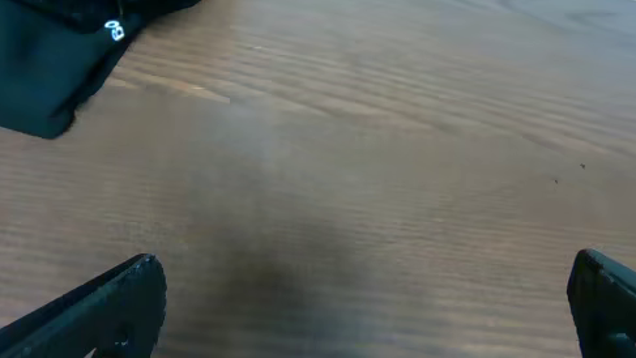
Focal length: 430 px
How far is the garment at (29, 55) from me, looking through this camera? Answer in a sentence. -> As far as I can tell, the garment at (29, 55) is 0.257 m from the camera.
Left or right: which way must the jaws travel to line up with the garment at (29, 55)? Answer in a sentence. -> To line up with the garment at (29, 55), the gripper must shift left.
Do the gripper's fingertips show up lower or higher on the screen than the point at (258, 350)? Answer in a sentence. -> In the 2D image, the gripper's fingertips appear higher than the point at (258, 350).
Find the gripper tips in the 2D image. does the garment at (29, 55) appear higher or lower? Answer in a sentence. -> In the 2D image, the garment at (29, 55) appears higher than the gripper tips.
